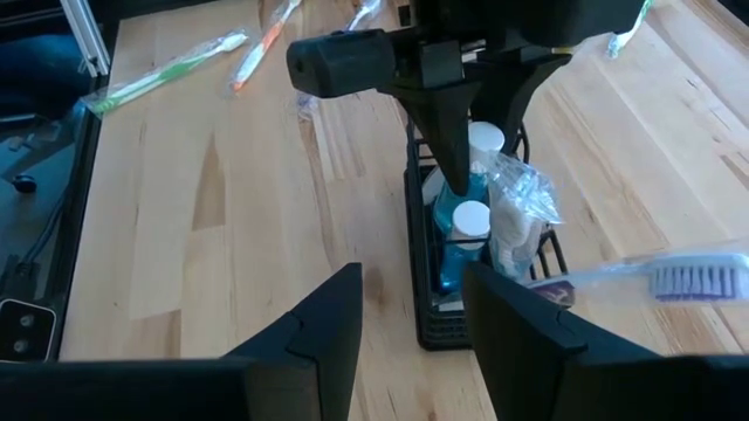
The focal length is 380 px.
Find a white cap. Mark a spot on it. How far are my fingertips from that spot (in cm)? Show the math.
Where the fingertips would meet: at (419, 273), depth ~ 10.9 cm
White cap: at (485, 133), depth ~ 20.9 cm
Forward = object depth - fingertip depth = 20.9 - 10.9 = 10.0 cm
Right of the fingertips ~ 4.6 cm
Down from the fingertips ~ -6.0 cm
Straight-line distance = sqrt(forward**2 + right**2 + down**2) = sqrt(10.0**2 + 4.6**2 + (-6.0)**2) = 12.5 cm
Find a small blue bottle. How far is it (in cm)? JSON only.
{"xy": [469, 223], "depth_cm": 21.1}
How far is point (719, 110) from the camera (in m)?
0.363
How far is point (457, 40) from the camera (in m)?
0.172
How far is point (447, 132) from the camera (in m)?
0.194
